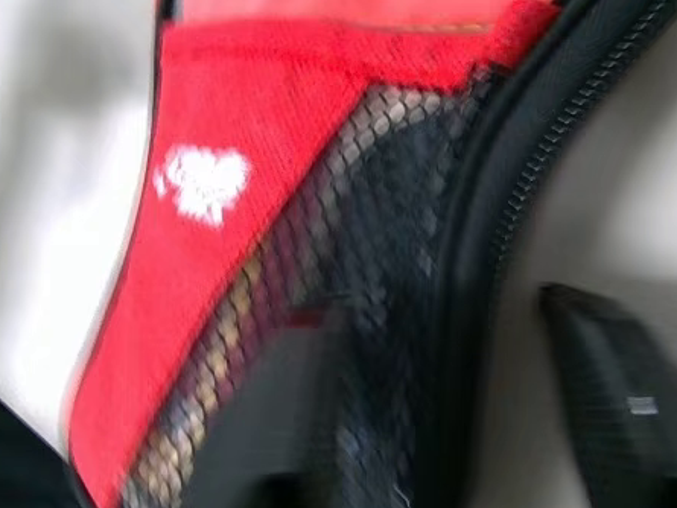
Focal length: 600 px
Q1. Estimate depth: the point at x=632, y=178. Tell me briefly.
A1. 100 mm or so.

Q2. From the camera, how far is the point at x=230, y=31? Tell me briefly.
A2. About 138 mm.

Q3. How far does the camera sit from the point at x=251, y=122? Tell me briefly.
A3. The depth is 125 mm.

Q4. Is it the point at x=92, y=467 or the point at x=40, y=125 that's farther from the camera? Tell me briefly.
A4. The point at x=40, y=125, I'd say.

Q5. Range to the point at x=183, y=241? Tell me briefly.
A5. The depth is 133 mm.

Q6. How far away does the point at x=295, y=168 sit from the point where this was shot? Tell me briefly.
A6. Maybe 114 mm.

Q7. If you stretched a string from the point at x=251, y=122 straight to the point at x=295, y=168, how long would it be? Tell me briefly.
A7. Roughly 18 mm in a straight line.

